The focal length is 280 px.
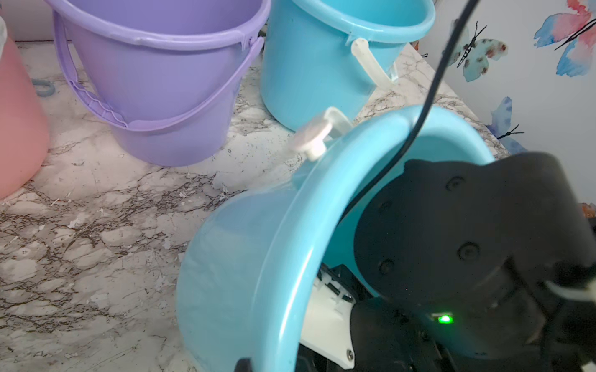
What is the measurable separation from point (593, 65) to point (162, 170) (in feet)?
2.433

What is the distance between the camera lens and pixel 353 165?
92 millimetres

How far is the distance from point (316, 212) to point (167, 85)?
222 mm

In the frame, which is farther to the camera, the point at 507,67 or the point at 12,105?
the point at 507,67

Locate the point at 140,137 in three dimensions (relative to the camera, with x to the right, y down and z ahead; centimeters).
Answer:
(-17.3, -4.9, 29.4)

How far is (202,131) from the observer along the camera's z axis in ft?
1.018

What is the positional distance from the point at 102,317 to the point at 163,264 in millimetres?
71

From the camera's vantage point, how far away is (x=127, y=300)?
252 mm

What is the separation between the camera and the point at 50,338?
216 millimetres

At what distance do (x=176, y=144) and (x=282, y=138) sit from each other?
6.95 inches

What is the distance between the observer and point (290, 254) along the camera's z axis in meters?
0.076

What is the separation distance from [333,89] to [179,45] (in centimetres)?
21.5

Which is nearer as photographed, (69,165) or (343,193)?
(343,193)

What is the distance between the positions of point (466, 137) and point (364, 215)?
64 millimetres

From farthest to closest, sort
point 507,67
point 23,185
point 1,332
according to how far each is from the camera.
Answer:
1. point 507,67
2. point 23,185
3. point 1,332

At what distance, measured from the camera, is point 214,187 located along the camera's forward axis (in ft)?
1.167

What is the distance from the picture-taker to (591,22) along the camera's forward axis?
57.4 cm

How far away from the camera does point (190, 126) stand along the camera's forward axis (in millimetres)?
289

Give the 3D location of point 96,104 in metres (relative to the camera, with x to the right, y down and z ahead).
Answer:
(-0.204, -0.077, 0.268)

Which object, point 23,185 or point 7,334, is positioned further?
point 23,185

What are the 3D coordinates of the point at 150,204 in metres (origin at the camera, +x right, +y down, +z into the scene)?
(-0.175, 0.021, 0.314)

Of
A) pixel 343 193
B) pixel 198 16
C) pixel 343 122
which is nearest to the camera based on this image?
pixel 343 193

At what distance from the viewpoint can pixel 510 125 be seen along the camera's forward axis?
680 millimetres
